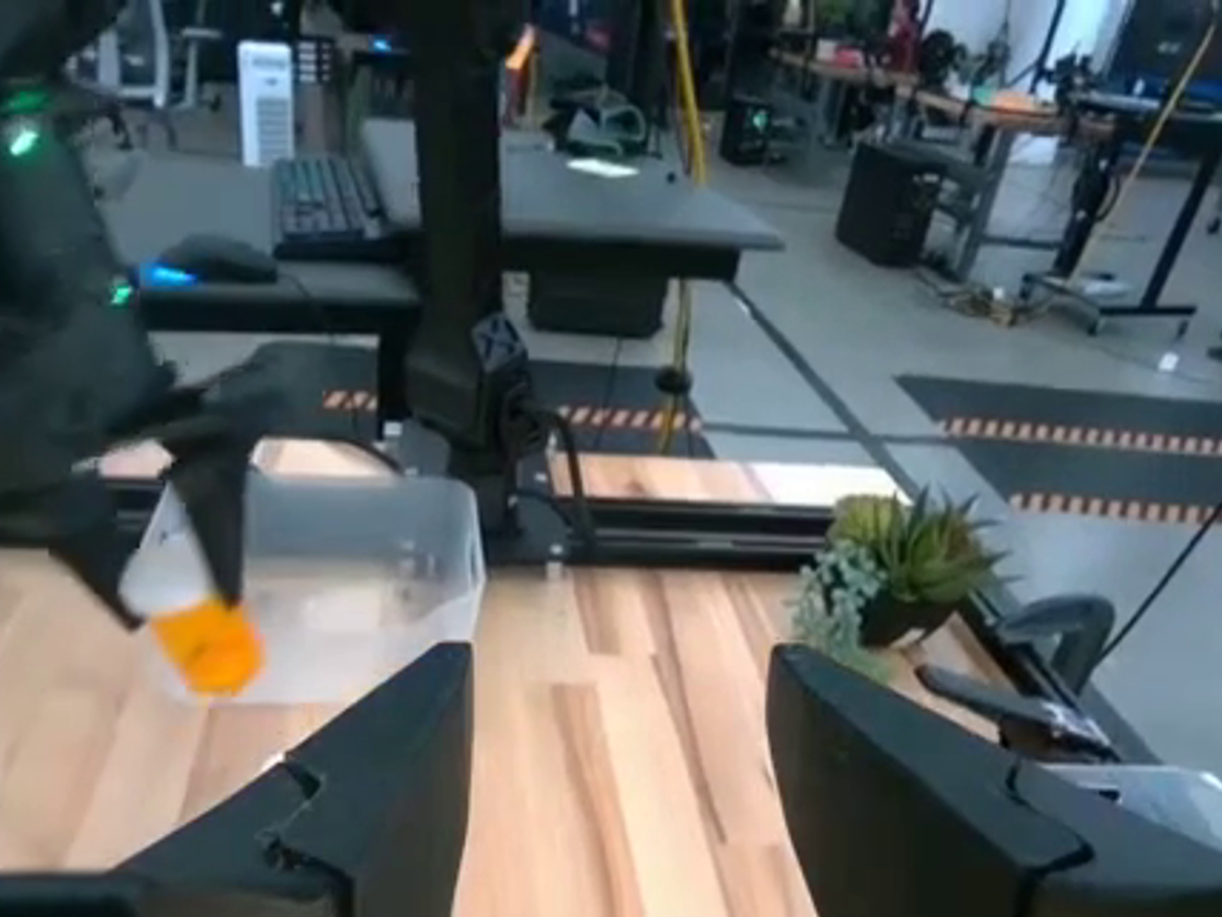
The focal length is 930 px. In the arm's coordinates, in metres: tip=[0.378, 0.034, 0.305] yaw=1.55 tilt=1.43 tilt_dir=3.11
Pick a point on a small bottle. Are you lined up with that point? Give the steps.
Small bottle: at (204, 632)
Where the gripper would land if lowered straight down: below the picture
Offset right in the picture: about -0.144 m
Offset up in the picture: about 0.246 m
Picture right, in the arm's axes = (cos(yaw), sin(yaw)) = (cos(1.55), sin(1.55)) = (0.021, 1.000)
Picture up, in the arm's axes = (-sin(yaw), cos(yaw)) = (-1.000, 0.021)
Move = offset right * picture right + offset up * picture up = -0.144 * (0.021, 1.000) + 0.246 * (-1.000, 0.021) = (-0.249, -0.139) m
Goal = tip + move = (0.378, 0.034) + (-0.249, -0.139) = (0.129, -0.105) m
Length of the move = sqrt((-0.249)^2 + (-0.139)^2) = 0.285 m
Lined up (within 0.02 m)? 0.285 >= 0.02, so no
